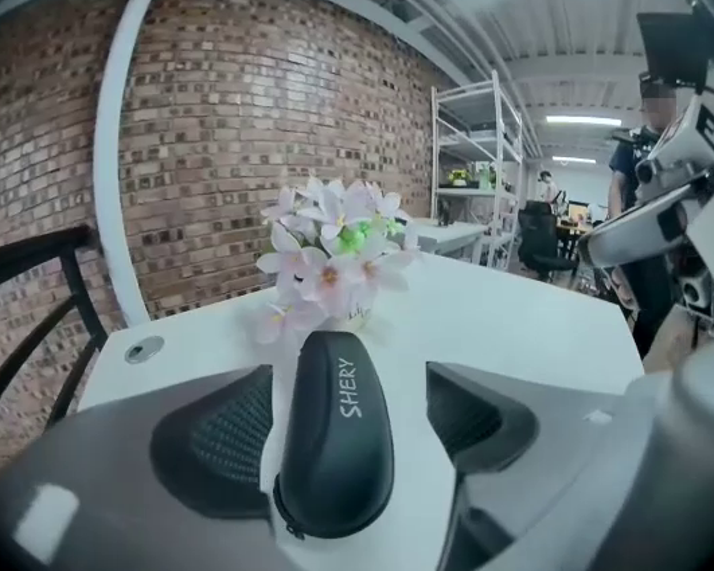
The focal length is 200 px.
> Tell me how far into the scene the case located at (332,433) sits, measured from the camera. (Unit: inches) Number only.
4.0
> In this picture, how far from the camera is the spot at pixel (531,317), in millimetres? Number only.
286
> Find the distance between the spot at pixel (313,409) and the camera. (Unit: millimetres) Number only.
118
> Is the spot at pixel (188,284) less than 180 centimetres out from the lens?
Yes.
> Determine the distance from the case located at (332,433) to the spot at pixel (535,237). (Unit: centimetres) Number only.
226.7
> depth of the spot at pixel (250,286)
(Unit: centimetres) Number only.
97.3
